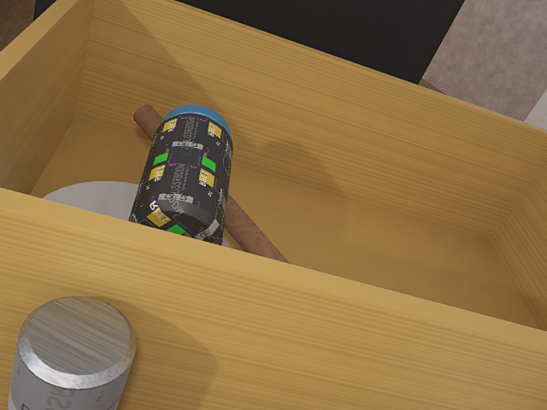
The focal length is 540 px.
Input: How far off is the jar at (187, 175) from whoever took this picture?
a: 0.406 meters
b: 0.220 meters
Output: a
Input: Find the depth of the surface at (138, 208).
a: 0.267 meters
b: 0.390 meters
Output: b
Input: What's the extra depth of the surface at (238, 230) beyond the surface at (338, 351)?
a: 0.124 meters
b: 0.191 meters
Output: b
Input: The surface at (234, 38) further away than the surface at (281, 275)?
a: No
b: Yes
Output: b
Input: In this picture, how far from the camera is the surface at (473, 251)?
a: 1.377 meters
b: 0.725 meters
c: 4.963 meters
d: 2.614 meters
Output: b
